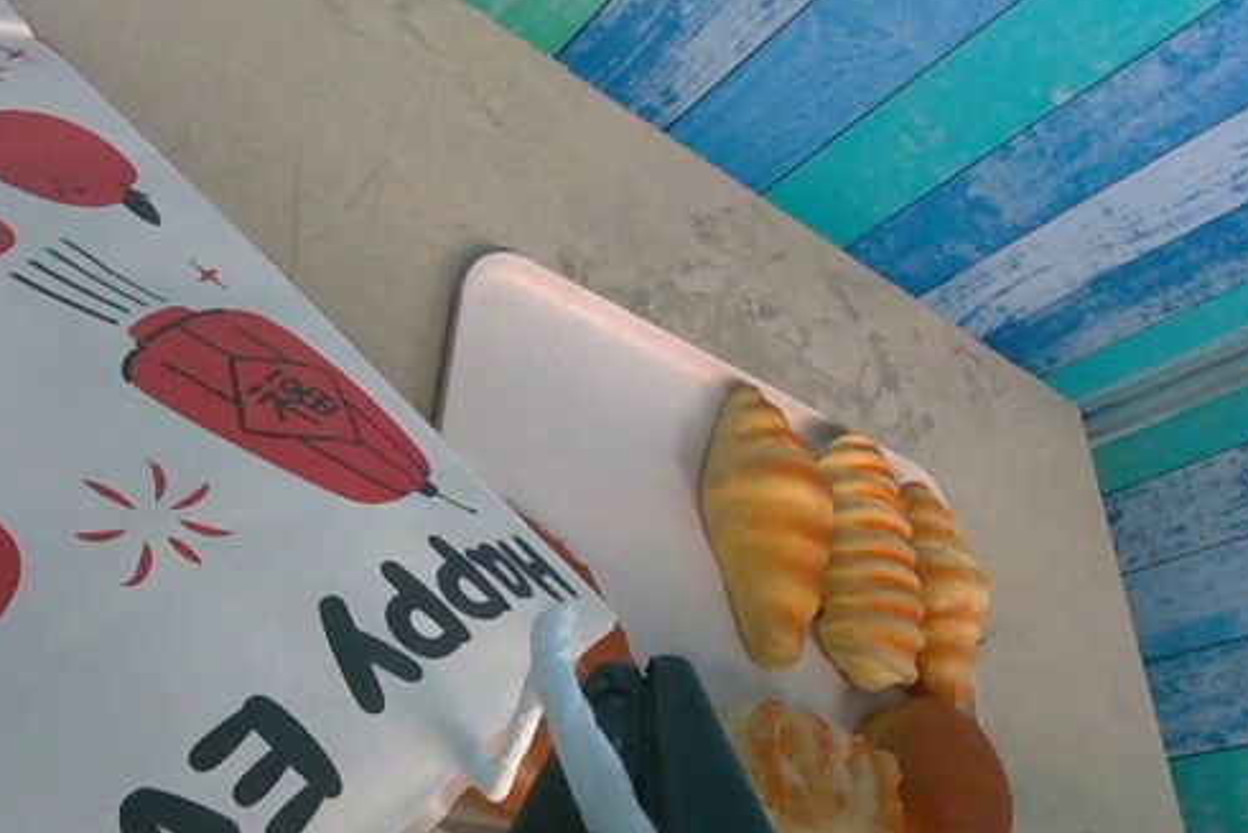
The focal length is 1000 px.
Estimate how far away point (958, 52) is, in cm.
63.2
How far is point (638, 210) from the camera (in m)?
0.60
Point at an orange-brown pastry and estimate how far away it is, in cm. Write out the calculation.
Location: (767, 500)
Edges: (729, 398), (807, 630)
Apparent span = sqrt((807 - 729)^2 + (630 - 398)^2) = 245 px
Actual span: about 13.0 cm
Depth = focal length * actual span / apparent span = 1000 * 13.0 / 245 = 53.1 cm
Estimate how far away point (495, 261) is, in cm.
48.7
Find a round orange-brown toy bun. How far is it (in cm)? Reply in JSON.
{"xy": [953, 780], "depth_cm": 49.8}
